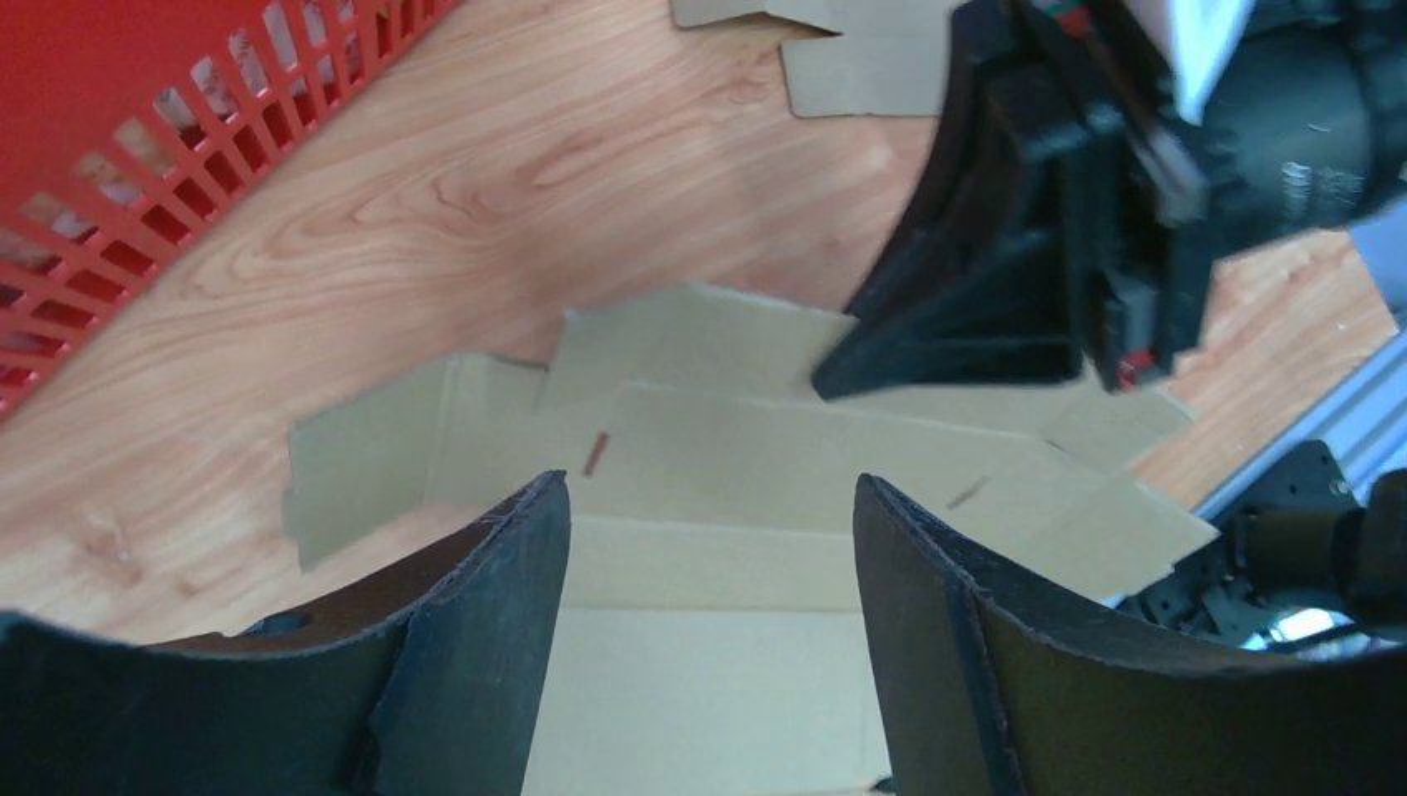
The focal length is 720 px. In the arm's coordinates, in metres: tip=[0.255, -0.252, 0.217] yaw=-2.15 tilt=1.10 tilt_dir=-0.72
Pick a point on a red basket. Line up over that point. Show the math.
Red basket: pixel (163, 92)
Going straight down, the gripper lands at: (610, 512)
Offset right in the picture ≈ -0.150 m
Offset up in the picture ≈ 0.124 m
Picture right, in the arm's axes = (cos(yaw), sin(yaw)) = (cos(-2.15), sin(-2.15)) = (-0.547, -0.837)
Picture up, in the arm's axes = (-sin(yaw), cos(yaw)) = (0.837, -0.547)
Move = offset right * picture right + offset up * picture up = -0.150 * (-0.547, -0.837) + 0.124 * (0.837, -0.547) = (0.186, 0.058) m
Target = tip + move = (0.255, -0.252) + (0.186, 0.058) = (0.441, -0.194) m
Distance to move = sqrt(0.186^2 + 0.058^2) = 0.195 m
Already lined up (within 0.02 m)? 0.195 >= 0.02, so no
